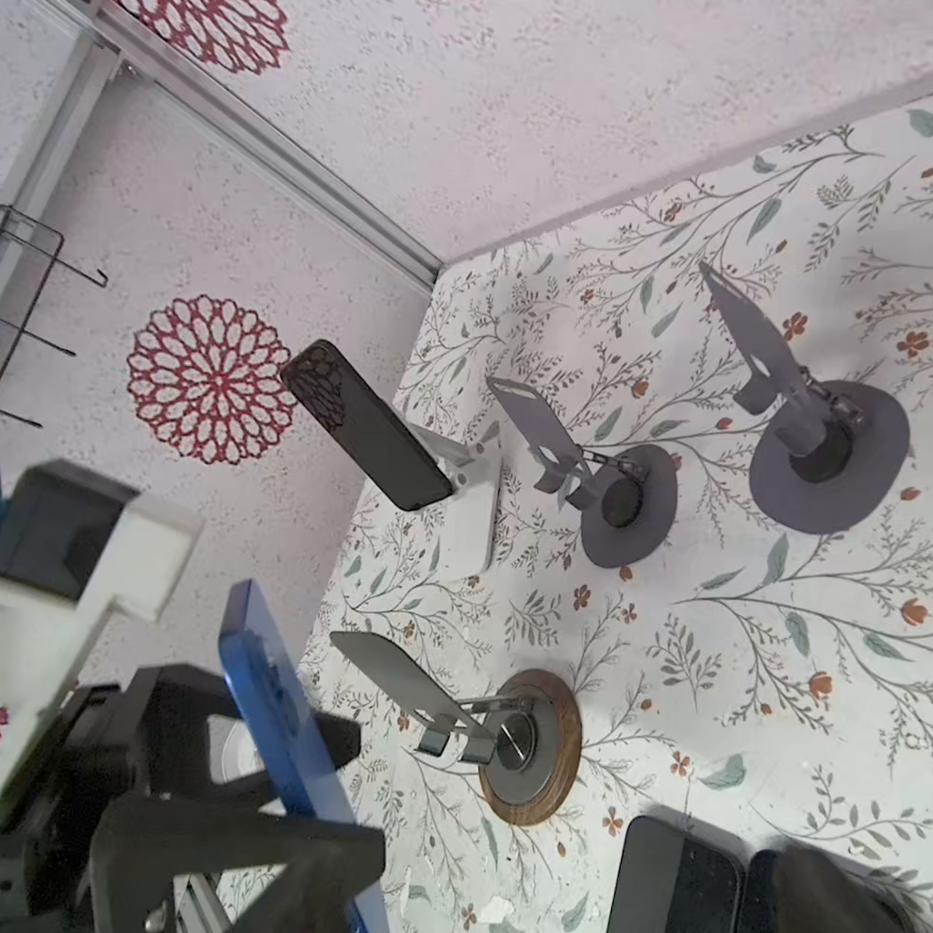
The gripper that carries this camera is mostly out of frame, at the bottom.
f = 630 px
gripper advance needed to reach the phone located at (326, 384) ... 16.0 inches.
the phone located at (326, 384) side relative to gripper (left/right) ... Left.
